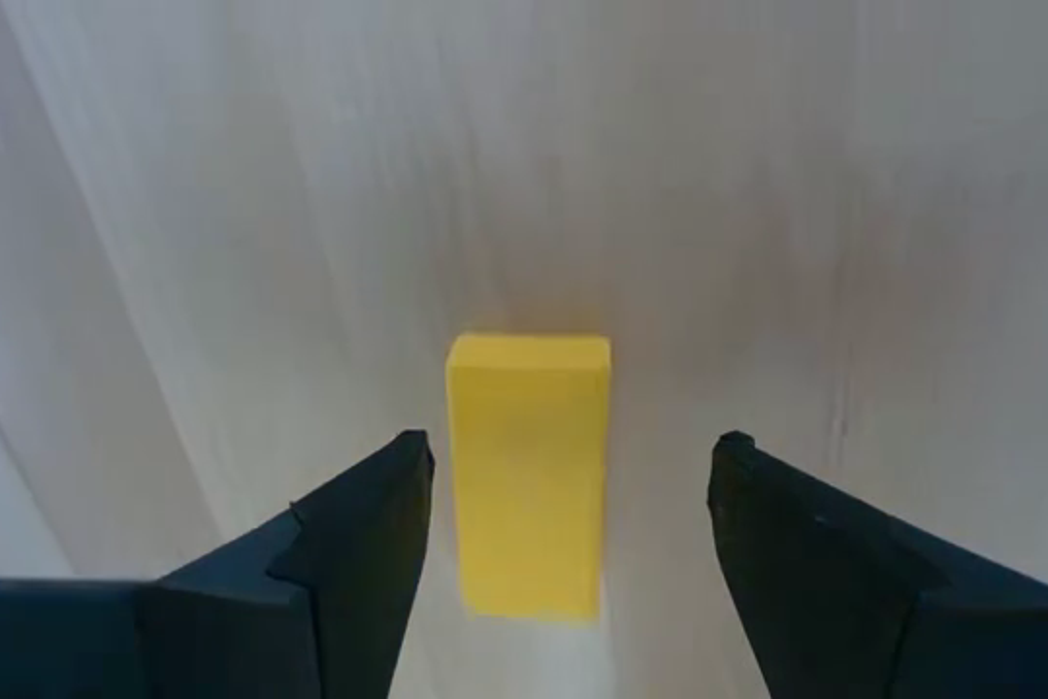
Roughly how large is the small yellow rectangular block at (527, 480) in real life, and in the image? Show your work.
Real size ≈ 5.7 cm
Opposite edges: (525, 615), (530, 334)
Apparent size = √((530 - 525)² + (615 - 334)²) = 281 px
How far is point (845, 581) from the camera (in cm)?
6.7
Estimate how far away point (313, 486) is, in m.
0.144
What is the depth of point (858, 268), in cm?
10.9
